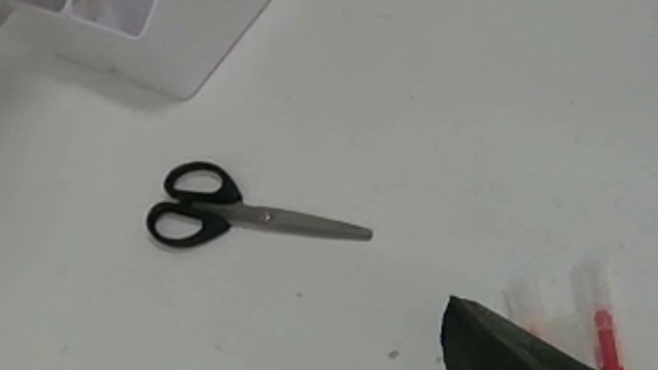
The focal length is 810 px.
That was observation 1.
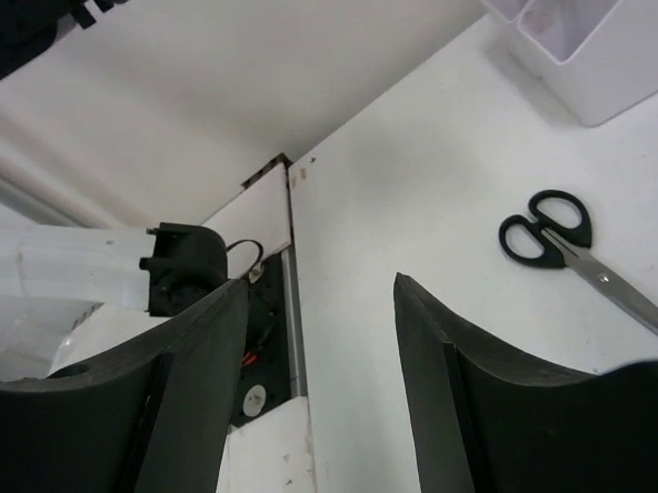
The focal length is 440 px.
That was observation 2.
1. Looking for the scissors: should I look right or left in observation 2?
right
